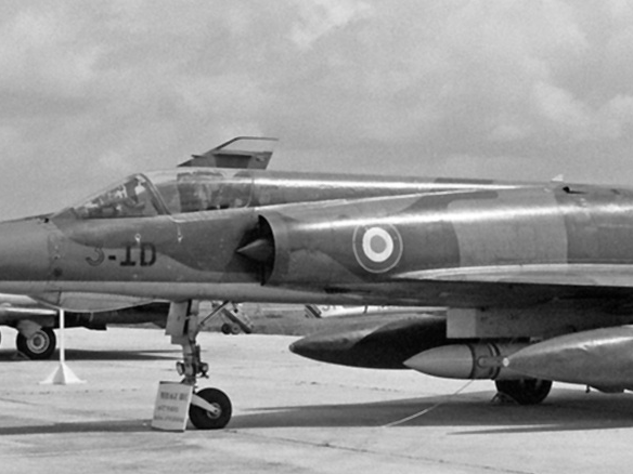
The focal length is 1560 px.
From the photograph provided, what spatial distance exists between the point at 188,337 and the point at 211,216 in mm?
1072

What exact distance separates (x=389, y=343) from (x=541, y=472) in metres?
5.25

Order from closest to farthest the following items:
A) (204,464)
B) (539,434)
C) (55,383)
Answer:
(204,464)
(539,434)
(55,383)

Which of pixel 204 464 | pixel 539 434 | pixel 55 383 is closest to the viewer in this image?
pixel 204 464

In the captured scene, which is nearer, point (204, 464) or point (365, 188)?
point (204, 464)

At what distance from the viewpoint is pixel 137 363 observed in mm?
25611

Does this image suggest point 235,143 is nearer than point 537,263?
No

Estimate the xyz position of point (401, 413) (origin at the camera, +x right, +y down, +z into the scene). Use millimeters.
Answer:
(840, 1752, 15405)

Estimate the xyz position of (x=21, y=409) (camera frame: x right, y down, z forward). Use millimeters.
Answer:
(-3057, 1793, 16315)

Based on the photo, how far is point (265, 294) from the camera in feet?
45.3

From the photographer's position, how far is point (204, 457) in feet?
38.1

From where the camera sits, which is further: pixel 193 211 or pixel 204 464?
pixel 193 211

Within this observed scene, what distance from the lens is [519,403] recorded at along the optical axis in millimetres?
16379

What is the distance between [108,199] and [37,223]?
27.1 inches

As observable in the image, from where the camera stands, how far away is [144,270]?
13.2 m

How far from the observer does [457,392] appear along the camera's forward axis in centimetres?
1803

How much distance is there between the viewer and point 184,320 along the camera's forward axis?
13.7 m

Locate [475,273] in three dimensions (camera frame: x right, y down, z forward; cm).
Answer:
(144, 33, 1411)

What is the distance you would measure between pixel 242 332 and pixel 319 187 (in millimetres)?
22794

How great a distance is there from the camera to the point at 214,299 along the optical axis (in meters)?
13.6

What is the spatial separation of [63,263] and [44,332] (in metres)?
13.7

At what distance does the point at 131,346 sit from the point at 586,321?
18124mm

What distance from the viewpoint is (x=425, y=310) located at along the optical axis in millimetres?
17759
